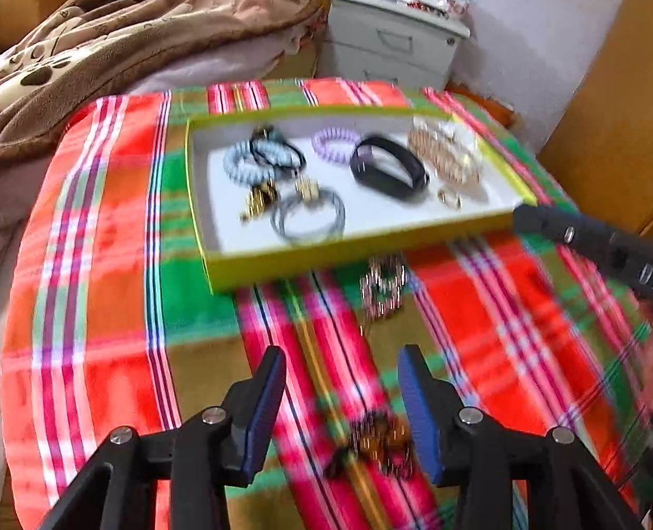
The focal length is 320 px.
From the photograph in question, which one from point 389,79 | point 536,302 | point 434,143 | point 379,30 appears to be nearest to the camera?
point 536,302

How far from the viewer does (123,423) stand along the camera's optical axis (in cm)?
12.5

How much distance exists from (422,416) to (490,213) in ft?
0.616

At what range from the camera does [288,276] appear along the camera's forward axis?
19.4 cm

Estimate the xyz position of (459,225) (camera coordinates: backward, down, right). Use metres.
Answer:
(-0.217, -0.029, 0.095)

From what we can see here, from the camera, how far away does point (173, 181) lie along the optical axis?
0.744 ft

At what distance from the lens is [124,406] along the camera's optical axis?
130 millimetres

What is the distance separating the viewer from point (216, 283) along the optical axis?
0.172 metres

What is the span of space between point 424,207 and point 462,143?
3.48 inches

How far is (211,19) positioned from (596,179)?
1237 millimetres

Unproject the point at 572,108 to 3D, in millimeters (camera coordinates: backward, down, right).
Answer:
(-965, -688, 1051)

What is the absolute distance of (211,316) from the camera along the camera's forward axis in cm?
17.1

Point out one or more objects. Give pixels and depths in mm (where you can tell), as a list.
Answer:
- green-rimmed white tray (220, 272): 165 mm
- black band (387, 168)
- grey flower tie (306, 215)
- beaded bracelet (385, 285)

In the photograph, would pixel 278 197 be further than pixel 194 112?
No

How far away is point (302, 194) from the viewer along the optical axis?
0.221 metres

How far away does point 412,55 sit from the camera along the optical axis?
0.757 meters

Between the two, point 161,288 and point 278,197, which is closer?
point 161,288

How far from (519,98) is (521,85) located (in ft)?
0.222
